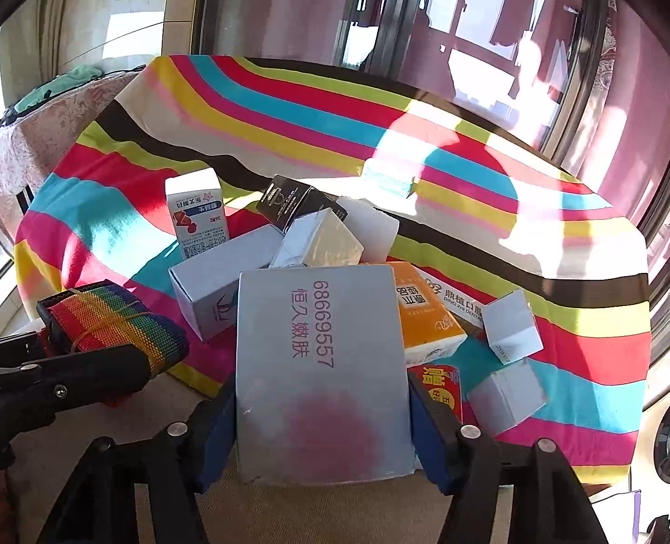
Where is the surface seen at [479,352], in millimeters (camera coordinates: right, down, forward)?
(115, 61, 196)

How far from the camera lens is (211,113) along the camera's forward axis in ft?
1.221

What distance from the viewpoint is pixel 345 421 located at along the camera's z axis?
8.5 cm

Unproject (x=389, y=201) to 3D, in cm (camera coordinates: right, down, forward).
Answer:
(6.9, -9.0, 34.6)

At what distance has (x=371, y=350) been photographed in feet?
0.317

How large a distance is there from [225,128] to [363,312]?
39.7 centimetres

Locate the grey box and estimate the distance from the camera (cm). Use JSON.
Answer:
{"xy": [321, 372], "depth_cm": 9.3}

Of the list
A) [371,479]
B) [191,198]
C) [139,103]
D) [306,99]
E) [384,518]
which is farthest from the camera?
[306,99]

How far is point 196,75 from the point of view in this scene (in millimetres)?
352

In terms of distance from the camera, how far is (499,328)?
0.179 m

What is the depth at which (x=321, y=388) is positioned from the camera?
0.090 meters

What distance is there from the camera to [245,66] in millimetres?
449

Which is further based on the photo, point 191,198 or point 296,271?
point 191,198

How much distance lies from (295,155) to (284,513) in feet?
1.338

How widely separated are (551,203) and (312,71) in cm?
51.3

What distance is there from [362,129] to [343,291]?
42.1 cm

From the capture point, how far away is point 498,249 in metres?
0.327

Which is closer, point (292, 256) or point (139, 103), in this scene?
point (292, 256)
